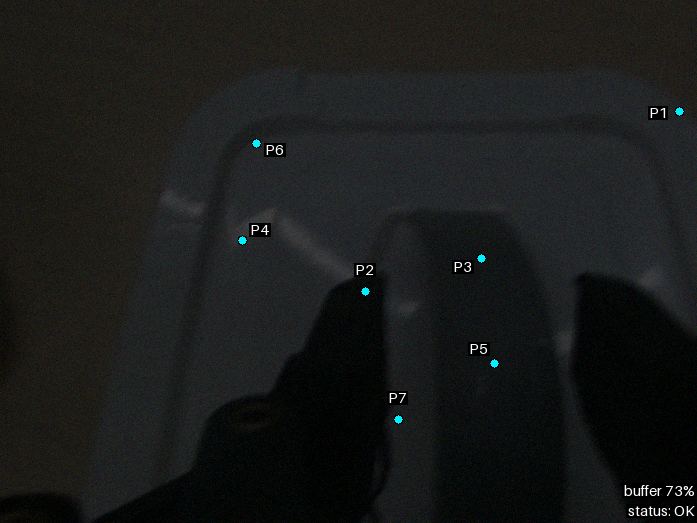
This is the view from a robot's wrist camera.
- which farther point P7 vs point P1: Point P1.
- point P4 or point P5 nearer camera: Point P5.
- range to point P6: 19.2cm.
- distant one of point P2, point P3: Point P3.
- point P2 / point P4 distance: 8.7cm.
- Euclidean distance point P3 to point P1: 10.4cm.
